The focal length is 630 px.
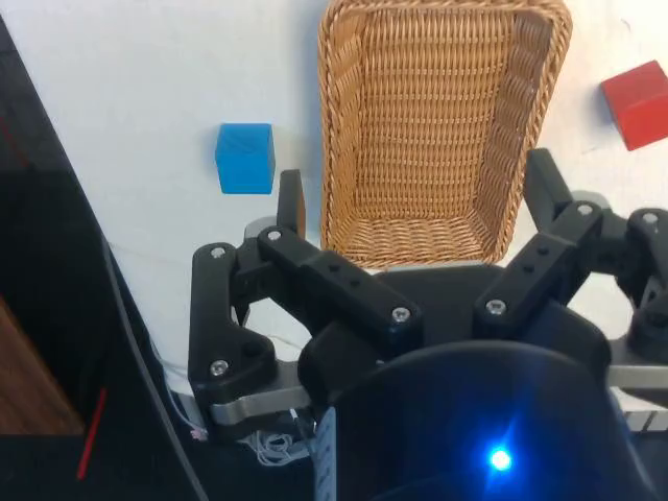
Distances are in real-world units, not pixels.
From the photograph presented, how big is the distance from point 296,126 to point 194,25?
0.131m

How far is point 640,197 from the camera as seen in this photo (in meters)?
0.683

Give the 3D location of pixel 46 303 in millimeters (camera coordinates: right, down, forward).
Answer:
(-602, 86, 1330)

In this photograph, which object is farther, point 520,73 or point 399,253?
point 399,253

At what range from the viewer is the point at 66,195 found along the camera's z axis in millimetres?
1441

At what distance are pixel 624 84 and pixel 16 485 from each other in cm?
115.0

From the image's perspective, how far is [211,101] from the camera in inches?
23.93

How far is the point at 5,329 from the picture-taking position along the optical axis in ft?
3.350

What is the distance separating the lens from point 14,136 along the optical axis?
1412mm

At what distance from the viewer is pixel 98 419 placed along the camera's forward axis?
119.8cm

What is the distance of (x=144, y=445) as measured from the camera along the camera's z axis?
45.87 inches

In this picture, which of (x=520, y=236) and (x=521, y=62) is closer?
(x=521, y=62)

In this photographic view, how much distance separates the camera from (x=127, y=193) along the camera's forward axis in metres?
0.692

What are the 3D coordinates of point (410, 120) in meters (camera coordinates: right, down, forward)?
(0.070, -0.133, 0.599)

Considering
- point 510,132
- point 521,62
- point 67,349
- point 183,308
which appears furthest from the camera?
point 67,349

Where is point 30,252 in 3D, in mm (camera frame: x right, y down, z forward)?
(-660, -21, 1385)

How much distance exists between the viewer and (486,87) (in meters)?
0.575

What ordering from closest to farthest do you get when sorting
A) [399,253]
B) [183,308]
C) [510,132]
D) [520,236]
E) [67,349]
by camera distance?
1. [510,132]
2. [399,253]
3. [520,236]
4. [183,308]
5. [67,349]

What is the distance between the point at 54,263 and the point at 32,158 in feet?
0.873

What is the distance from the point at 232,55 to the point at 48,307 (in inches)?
37.21

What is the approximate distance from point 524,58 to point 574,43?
2.31 inches

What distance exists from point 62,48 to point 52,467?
0.852 meters

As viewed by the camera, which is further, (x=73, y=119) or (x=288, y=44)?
(x=73, y=119)
